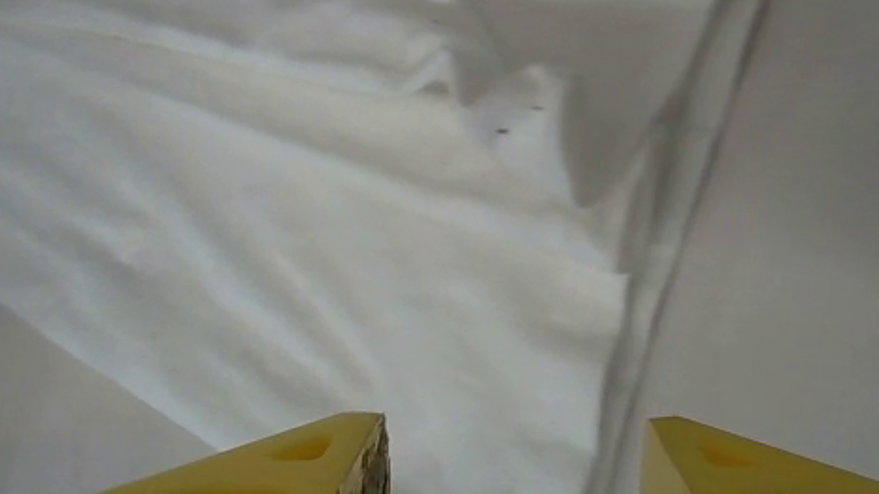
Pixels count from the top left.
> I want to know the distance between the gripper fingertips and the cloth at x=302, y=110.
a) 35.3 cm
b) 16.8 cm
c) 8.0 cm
b) 16.8 cm
